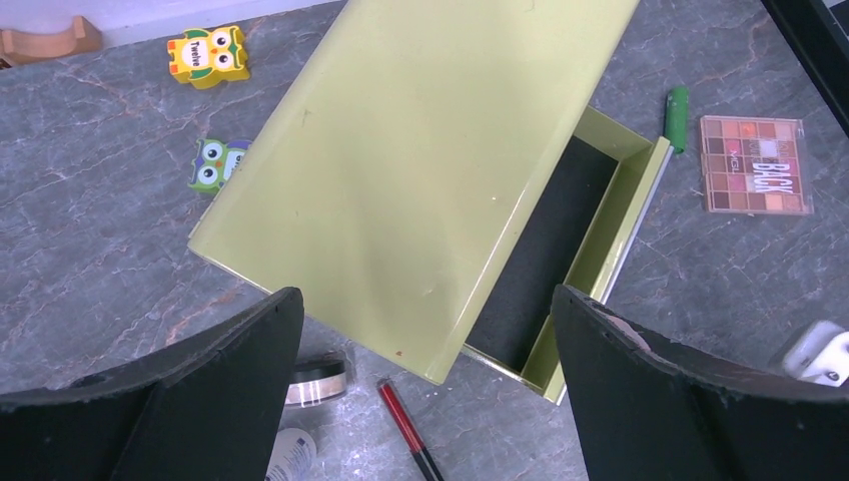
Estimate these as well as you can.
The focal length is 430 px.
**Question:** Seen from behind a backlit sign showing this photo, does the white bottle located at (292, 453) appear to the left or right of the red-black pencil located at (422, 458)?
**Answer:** right

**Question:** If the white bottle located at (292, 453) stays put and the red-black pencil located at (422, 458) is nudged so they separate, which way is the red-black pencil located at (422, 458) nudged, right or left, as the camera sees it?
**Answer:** right

